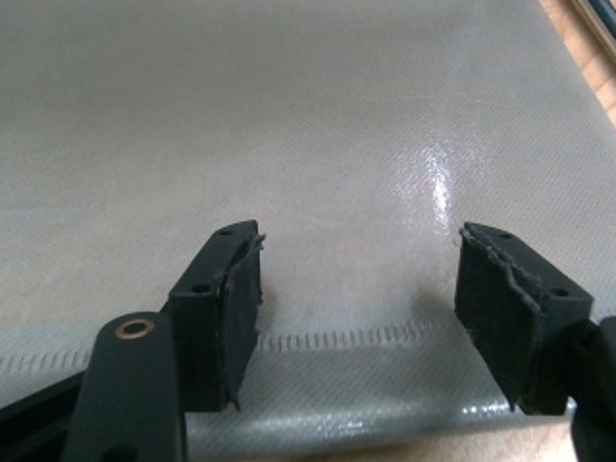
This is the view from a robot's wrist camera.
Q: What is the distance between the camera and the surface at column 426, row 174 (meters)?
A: 0.137
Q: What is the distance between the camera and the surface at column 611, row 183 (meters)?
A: 0.140
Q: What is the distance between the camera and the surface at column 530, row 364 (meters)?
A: 0.067
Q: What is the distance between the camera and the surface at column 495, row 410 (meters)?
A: 0.097
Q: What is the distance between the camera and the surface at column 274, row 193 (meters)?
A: 0.129
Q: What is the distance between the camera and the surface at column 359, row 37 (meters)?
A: 0.171
